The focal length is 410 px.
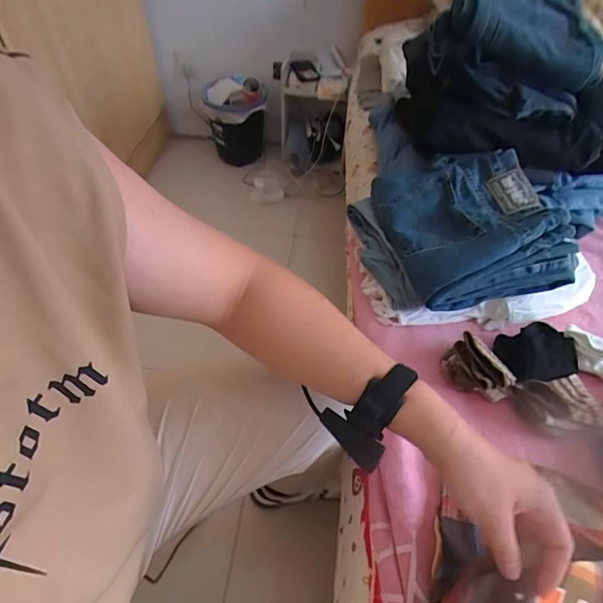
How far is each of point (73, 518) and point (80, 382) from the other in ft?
0.379

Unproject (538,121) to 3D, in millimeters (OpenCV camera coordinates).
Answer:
(436, -332, 754)

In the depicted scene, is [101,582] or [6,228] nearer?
[6,228]

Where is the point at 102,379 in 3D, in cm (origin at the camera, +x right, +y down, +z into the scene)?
(-13.4, 5.2, 27.5)

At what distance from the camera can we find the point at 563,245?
0.585 meters

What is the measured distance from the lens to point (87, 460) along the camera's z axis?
300 millimetres

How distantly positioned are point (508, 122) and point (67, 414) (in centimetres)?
79.7

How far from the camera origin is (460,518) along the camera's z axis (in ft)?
1.505

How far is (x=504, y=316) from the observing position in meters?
0.646

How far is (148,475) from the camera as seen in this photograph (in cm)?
36.2

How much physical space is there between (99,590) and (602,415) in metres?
0.599

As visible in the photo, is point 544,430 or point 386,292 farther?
point 386,292

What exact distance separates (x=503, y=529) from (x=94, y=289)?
37.4cm

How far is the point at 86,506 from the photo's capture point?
1.009ft

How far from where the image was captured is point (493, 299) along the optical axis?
624 millimetres

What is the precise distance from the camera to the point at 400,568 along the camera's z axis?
422 millimetres

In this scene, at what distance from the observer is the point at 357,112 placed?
1.102 metres

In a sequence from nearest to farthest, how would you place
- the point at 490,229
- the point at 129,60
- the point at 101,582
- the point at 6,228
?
the point at 6,228, the point at 101,582, the point at 490,229, the point at 129,60

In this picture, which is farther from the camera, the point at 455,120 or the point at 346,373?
the point at 455,120

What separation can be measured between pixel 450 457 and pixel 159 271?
0.959 feet

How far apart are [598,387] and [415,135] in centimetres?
56.0

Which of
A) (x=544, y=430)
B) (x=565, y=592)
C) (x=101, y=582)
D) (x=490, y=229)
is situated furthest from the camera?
(x=490, y=229)

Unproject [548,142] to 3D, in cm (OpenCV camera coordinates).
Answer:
(45.7, -29.4, 75.7)
